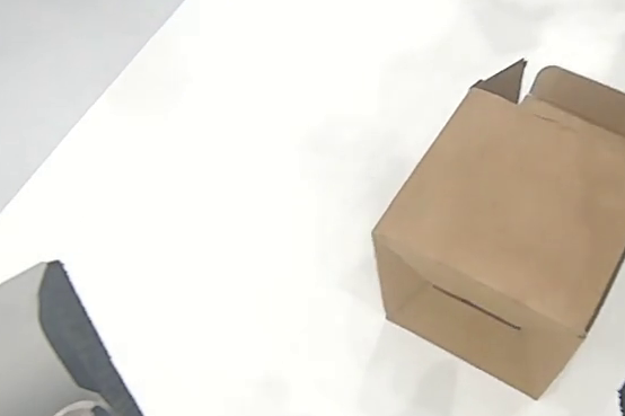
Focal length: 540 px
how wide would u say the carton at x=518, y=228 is Around 3.2 inches
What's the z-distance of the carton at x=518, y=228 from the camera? Around 7.4 inches
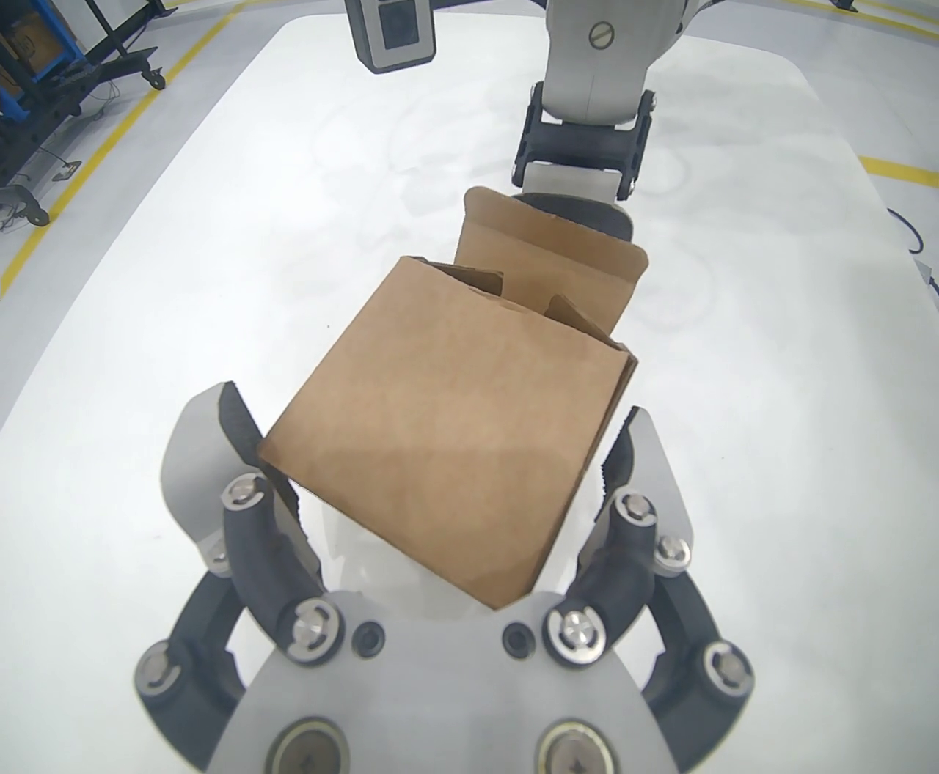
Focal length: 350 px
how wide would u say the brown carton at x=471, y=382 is Around 3.2 inches
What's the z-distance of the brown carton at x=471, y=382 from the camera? Around 4.0 inches
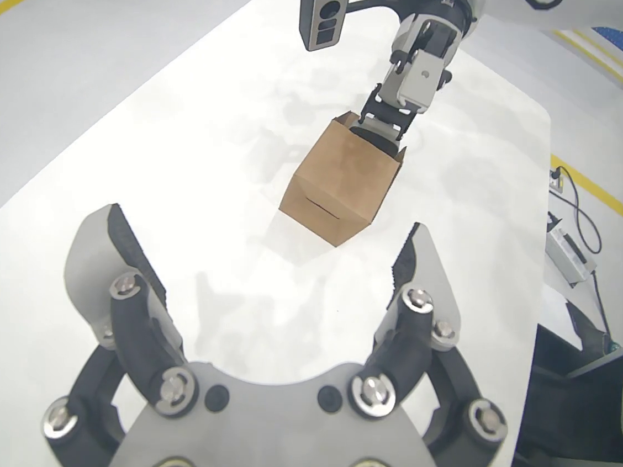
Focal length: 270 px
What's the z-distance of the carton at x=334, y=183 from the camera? Around 9.4 inches
